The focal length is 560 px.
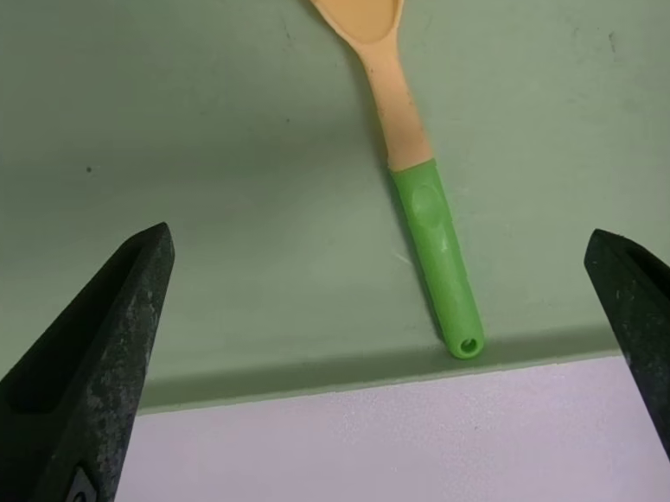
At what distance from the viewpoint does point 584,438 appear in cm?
23.5

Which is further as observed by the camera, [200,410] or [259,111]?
[200,410]

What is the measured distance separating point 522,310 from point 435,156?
0.229 feet

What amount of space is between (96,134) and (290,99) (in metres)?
0.06

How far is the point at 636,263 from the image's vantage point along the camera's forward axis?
0.349 feet

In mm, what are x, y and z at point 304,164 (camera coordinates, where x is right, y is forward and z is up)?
(-10, 192, 30)

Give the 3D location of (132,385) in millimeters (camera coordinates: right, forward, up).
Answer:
(-36, 99, -24)

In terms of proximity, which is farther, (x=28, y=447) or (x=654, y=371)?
(x=654, y=371)

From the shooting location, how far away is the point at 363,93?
7.39 inches

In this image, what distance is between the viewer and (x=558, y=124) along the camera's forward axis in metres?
0.20

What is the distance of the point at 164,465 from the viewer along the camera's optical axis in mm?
216

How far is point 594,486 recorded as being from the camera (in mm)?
242

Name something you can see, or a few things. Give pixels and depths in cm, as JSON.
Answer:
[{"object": "wooden fork", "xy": [417, 178], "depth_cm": 18.4}]

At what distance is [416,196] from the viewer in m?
0.18

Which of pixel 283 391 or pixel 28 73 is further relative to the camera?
pixel 283 391

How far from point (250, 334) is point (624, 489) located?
0.594 feet

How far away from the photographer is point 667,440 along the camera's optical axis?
0.09 metres
